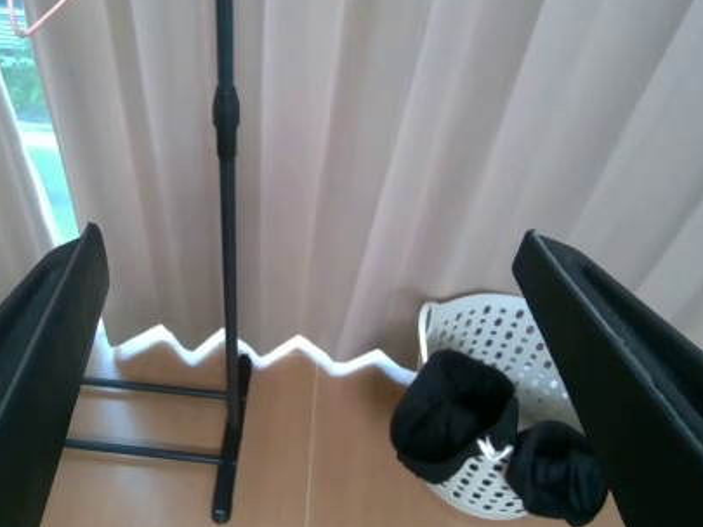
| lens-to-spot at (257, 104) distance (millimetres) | 903 |
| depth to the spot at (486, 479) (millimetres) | 1063 |
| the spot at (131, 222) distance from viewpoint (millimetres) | 1115 |
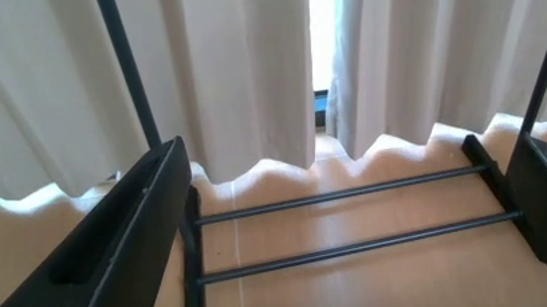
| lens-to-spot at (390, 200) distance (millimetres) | 1056 |
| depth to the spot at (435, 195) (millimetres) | 1049 |
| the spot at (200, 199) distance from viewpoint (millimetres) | 1131 |
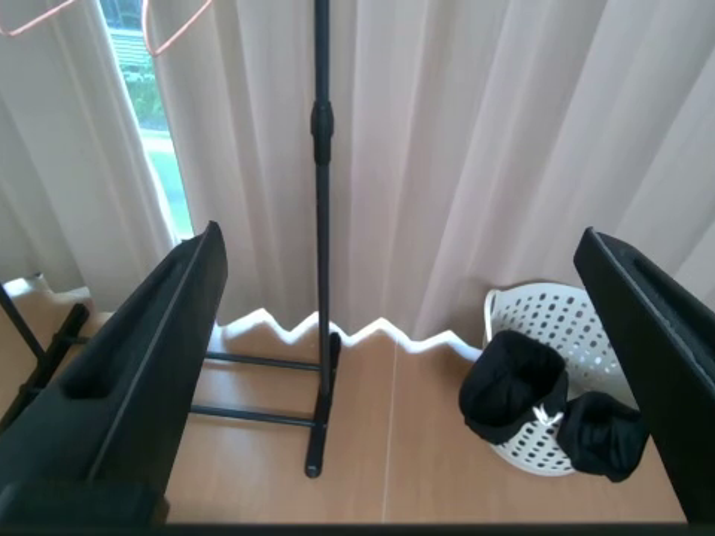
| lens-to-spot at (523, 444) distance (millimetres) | 1077 |
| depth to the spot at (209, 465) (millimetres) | 1161 |
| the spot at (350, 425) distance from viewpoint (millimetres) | 1249 |
